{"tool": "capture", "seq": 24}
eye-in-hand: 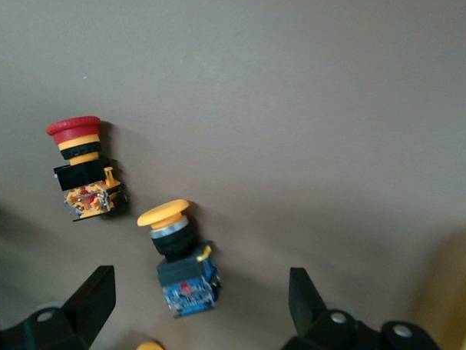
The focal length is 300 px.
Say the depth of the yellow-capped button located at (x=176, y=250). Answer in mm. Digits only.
208

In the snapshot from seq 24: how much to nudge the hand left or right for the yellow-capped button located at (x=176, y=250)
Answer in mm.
23 left

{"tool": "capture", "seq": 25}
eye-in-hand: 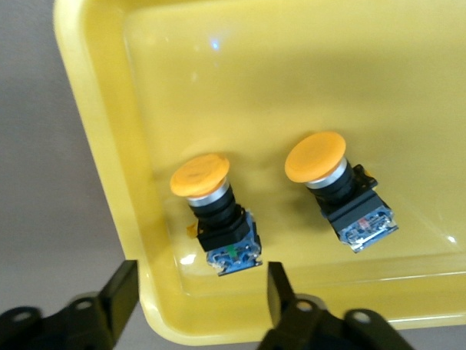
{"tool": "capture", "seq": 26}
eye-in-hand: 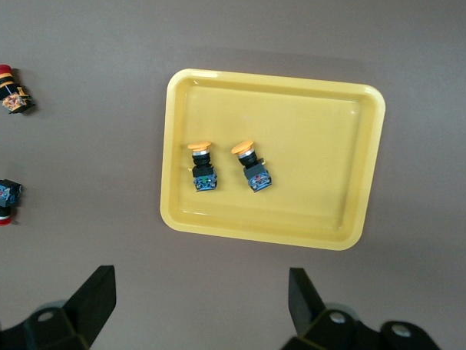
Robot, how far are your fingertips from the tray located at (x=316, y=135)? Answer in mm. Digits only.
374

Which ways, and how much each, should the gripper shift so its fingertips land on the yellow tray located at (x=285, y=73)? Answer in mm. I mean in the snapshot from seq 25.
47 right; 113 up; 27 forward

